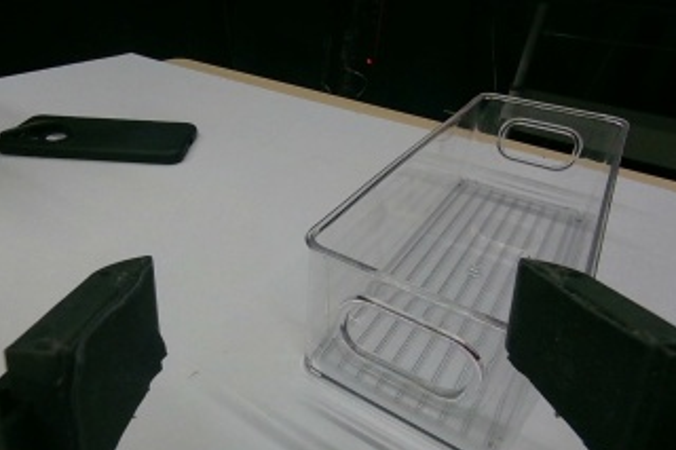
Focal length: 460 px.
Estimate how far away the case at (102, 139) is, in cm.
40.7
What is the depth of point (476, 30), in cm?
170.1
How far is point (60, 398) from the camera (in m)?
0.061
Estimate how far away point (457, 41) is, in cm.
176.5
